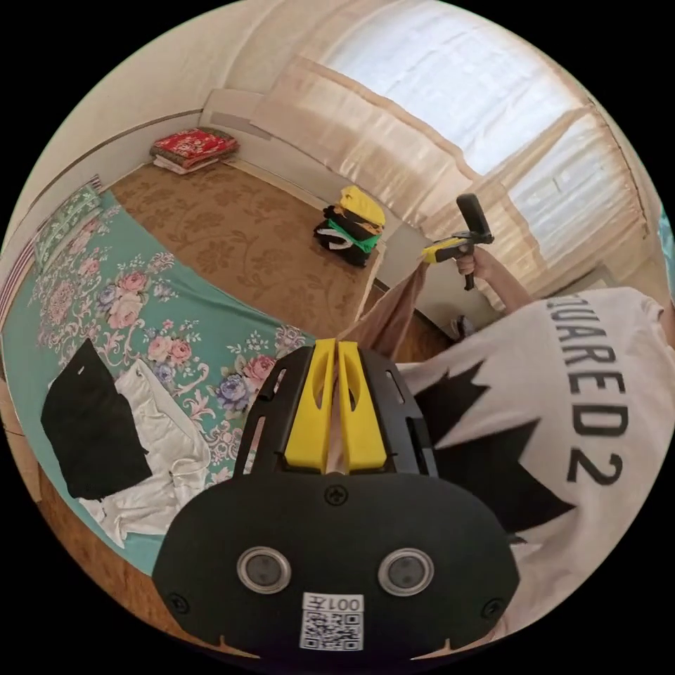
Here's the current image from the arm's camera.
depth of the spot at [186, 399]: 67.2 centimetres.
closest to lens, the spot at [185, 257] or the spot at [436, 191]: The spot at [185, 257].
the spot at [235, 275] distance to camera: 97.9 centimetres.
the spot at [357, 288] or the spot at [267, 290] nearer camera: The spot at [267, 290].
